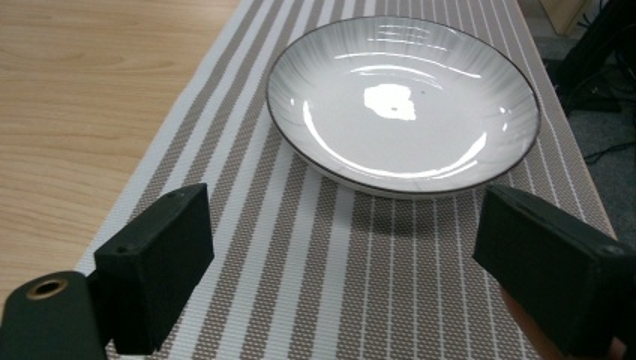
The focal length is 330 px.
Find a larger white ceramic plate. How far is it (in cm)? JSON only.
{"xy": [402, 102], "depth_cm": 25.2}
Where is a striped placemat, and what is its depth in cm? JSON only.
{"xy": [345, 278], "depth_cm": 17.8}
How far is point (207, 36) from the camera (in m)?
0.323
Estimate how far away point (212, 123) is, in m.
0.250
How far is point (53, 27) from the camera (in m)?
0.338
